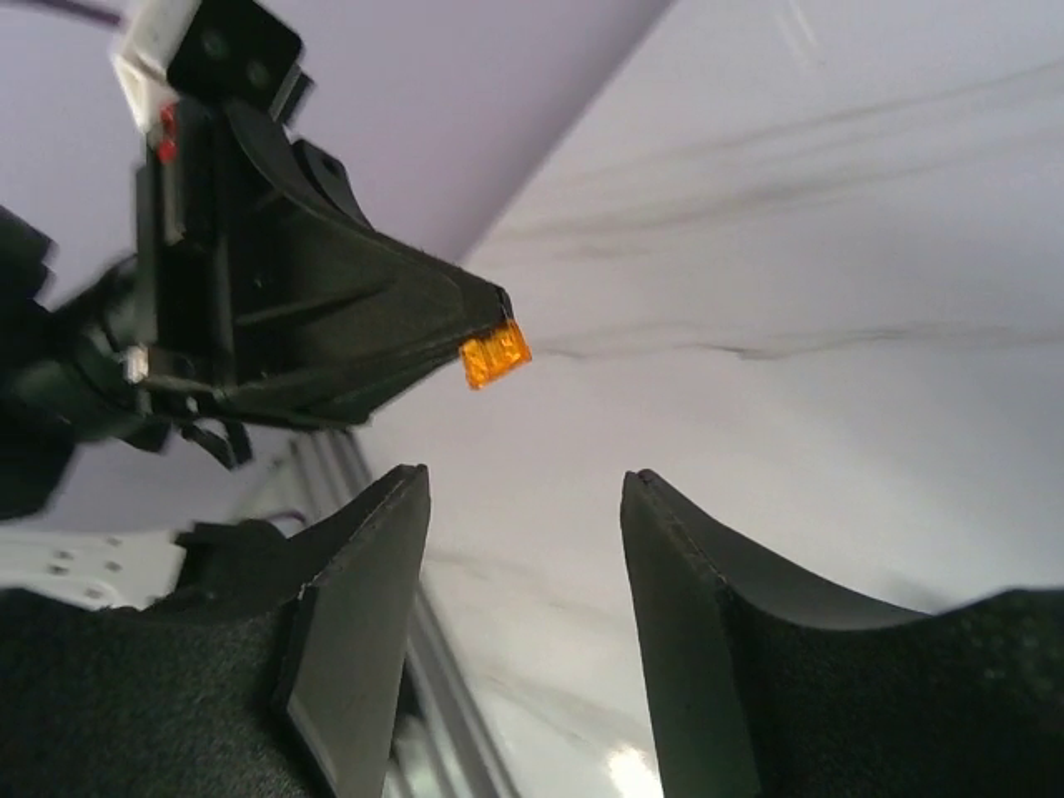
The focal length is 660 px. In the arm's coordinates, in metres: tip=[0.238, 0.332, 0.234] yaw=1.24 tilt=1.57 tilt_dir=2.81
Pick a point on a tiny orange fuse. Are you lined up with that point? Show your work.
Tiny orange fuse: at (489, 358)
Spot straight below the gripper: (834, 696)
Offset right in the picture ≈ -0.004 m
Offset up in the picture ≈ 0.038 m
Picture right, in the arm's axes = (cos(yaw), sin(yaw)) = (cos(1.24), sin(1.24)) = (0.325, 0.946)
Picture up, in the arm's axes = (-sin(yaw), cos(yaw)) = (-0.946, 0.325)
Move = offset right * picture right + offset up * picture up = -0.004 * (0.325, 0.946) + 0.038 * (-0.946, 0.325) = (-0.037, 0.009) m
New position = tip + move = (0.238, 0.332) + (-0.037, 0.009) = (0.201, 0.341) m
Distance to move = sqrt((-0.037)^2 + 0.009^2) = 0.038 m
Lined up (within 0.02 m)? 0.038 >= 0.02, so no
